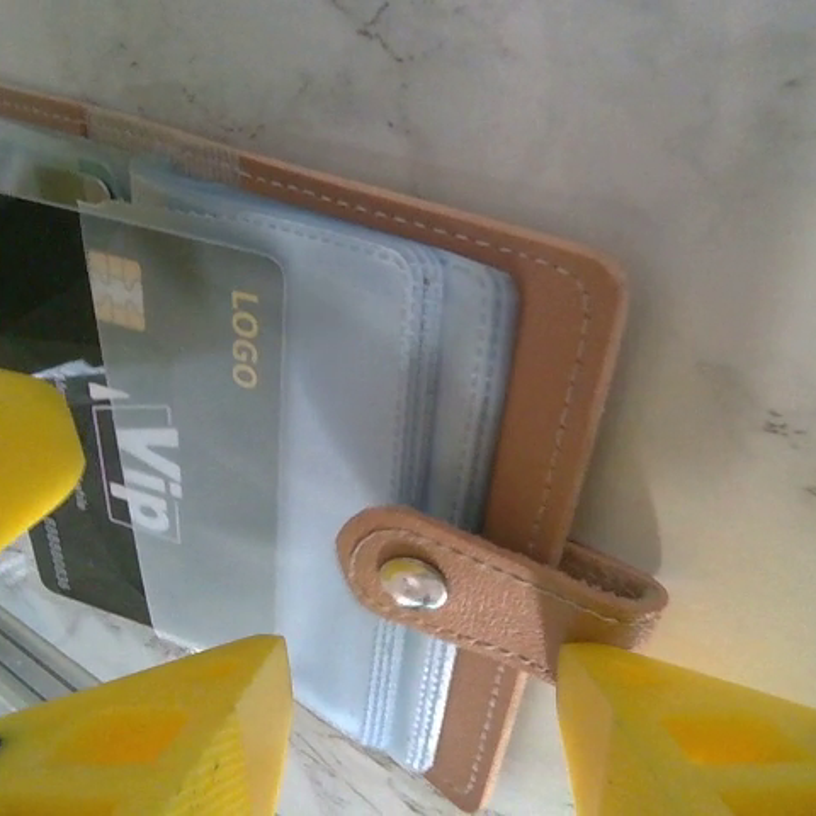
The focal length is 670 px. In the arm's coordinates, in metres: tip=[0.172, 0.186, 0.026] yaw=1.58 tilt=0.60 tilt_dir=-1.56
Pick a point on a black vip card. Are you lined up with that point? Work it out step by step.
Black vip card: pixel (101, 425)
Spot straight below the gripper: (445, 652)
Gap right in the image: about -0.068 m
Gap up in the image: about 0.021 m
Image right, in the arm's axes = (cos(yaw), sin(yaw)) = (cos(1.58), sin(1.58)) = (-0.009, 1.000)
Image up, in the arm's axes = (-sin(yaw), cos(yaw)) = (-1.000, -0.009)
Move = gap right * image right + gap up * image up = -0.068 * (-0.009, 1.000) + 0.021 * (-1.000, -0.009) = (-0.020, -0.068) m
Goal = tip + move = (0.172, 0.186) + (-0.020, -0.068) = (0.152, 0.118) m
Length of the move = sqrt((-0.020)^2 + (-0.068)^2) = 0.071 m
Lined up (within 0.02 m)? 0.071 >= 0.02, so no
